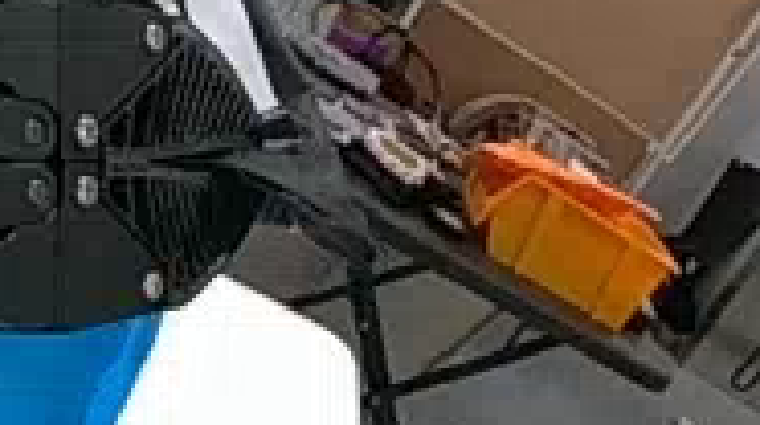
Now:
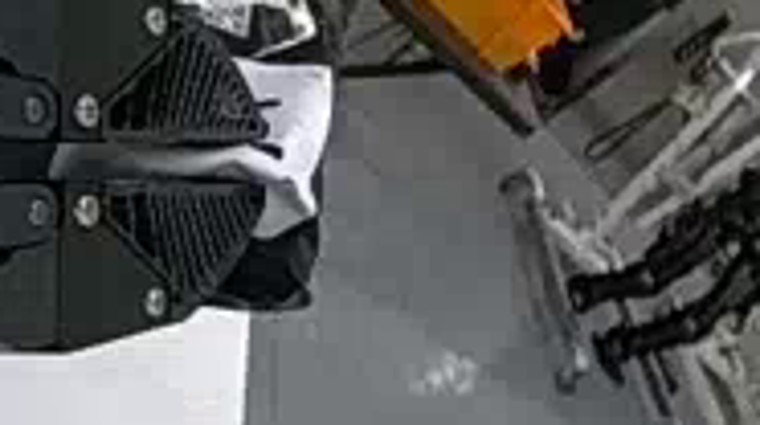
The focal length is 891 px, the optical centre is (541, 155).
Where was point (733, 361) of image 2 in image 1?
out of view
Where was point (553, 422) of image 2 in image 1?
out of view
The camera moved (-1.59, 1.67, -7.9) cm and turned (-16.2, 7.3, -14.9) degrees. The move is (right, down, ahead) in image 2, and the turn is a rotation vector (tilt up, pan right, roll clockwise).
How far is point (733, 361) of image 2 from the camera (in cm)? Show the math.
Match in image 1: out of view, so can't triangulate
Depth ≈ 469.7 cm
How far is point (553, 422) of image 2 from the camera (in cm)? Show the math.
Match in image 1: out of view, so can't triangulate
Depth ≈ 278.2 cm
